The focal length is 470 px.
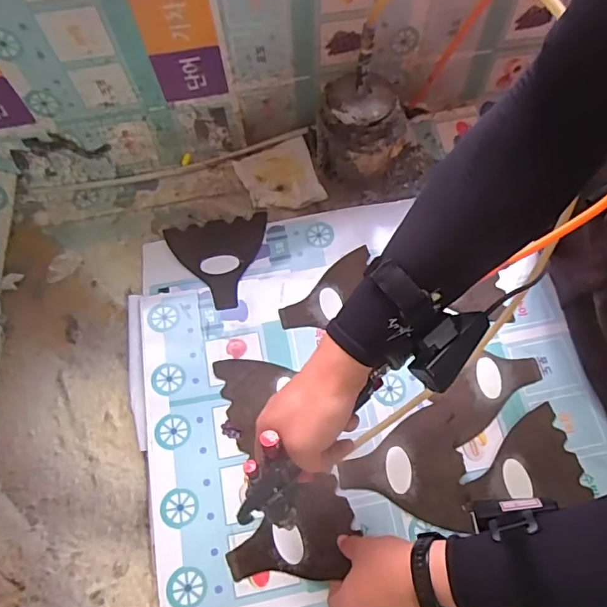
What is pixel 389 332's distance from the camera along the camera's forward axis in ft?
1.17

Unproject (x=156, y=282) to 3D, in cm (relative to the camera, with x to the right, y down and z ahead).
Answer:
(-19.2, -2.6, 62.8)

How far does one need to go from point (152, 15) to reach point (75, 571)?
1.948 ft

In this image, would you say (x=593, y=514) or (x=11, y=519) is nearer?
(x=593, y=514)

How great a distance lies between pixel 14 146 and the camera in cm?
64.9

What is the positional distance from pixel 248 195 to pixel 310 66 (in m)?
0.18

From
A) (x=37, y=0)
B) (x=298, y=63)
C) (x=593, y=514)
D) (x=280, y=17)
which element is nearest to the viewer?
(x=593, y=514)

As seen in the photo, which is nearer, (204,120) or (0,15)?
(0,15)

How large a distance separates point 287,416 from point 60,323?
0.39 meters

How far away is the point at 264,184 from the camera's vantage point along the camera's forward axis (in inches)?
26.83

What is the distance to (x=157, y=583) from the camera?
0.47 meters

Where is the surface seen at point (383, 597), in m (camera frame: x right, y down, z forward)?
(0.064, 0.235, 0.366)

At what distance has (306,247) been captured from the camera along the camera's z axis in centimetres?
64.5

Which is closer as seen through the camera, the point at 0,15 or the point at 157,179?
the point at 0,15

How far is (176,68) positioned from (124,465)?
47.6 centimetres

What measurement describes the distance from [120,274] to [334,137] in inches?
12.97

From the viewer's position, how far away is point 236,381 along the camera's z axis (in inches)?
22.09

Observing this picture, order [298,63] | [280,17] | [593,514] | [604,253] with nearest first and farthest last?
[593,514] < [604,253] < [280,17] < [298,63]

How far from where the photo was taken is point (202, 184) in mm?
691

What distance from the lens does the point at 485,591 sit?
0.34m

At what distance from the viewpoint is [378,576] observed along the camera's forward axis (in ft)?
1.24

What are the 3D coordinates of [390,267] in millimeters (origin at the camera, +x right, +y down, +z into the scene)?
(64, -26, 348)

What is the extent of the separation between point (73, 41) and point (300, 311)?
15.47 inches
